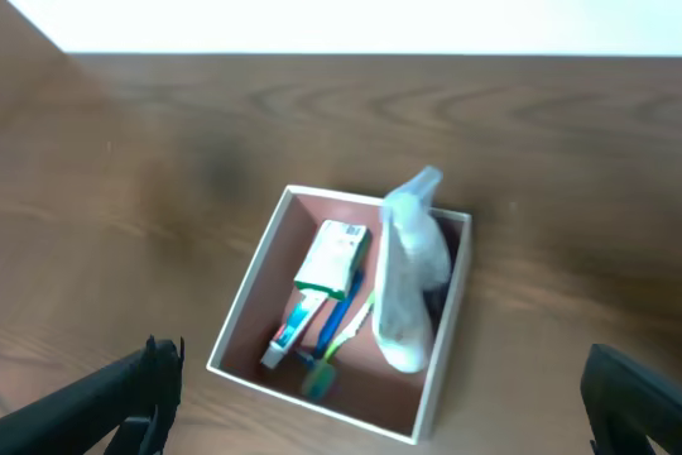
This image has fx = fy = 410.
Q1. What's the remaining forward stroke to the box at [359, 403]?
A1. Approximately 21.4 cm.

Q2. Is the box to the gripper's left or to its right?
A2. Left.

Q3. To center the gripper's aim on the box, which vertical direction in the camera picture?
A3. Down.

